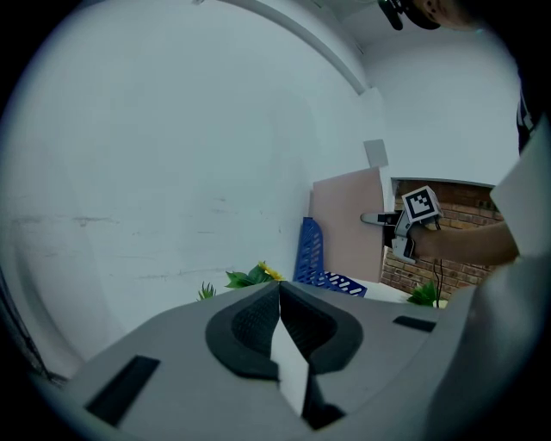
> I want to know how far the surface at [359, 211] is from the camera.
approx. 13.4 in
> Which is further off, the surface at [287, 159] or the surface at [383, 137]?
the surface at [383, 137]
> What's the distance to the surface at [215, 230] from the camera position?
approx. 13.0 in
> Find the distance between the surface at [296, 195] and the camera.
approx. 18.3 in
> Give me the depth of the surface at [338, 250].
approx. 15.1 in
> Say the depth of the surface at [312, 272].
approx. 16.9 in
